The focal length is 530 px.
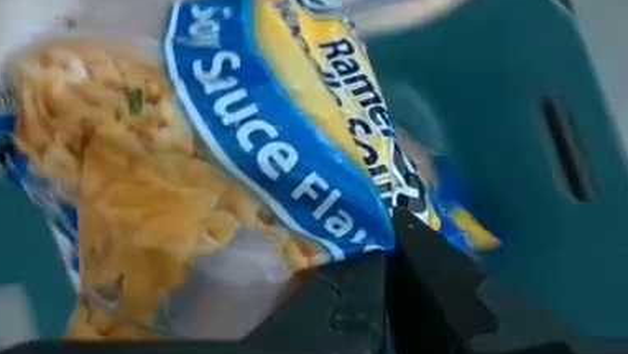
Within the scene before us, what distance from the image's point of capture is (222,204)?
85mm

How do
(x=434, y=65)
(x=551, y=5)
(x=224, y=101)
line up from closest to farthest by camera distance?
(x=224, y=101) → (x=551, y=5) → (x=434, y=65)

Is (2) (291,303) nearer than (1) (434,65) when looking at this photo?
Yes

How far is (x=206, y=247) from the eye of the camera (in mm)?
83

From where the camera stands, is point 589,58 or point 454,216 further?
point 454,216

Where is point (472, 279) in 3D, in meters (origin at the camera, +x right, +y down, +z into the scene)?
(0.022, 0.014, 0.073)

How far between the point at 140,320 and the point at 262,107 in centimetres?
3.8

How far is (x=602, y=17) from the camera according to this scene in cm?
148.2

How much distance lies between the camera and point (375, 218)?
85mm

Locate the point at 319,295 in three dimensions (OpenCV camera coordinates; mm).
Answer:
(1, 15, 70)

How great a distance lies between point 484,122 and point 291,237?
0.822ft

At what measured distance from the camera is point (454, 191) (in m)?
0.318

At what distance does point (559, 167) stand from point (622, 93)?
144.1cm

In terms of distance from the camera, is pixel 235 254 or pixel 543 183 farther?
pixel 543 183

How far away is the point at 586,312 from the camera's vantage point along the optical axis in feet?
0.884

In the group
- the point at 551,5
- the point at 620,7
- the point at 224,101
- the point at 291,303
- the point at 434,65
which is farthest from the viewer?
the point at 620,7

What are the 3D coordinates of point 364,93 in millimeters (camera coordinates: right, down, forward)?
(10, -16, 102)

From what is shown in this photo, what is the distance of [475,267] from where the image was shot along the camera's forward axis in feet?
0.252

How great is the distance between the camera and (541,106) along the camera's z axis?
28.1cm

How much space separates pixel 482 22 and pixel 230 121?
0.710 ft

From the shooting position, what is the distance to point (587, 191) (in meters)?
0.276

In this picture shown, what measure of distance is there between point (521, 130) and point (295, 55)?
0.766ft
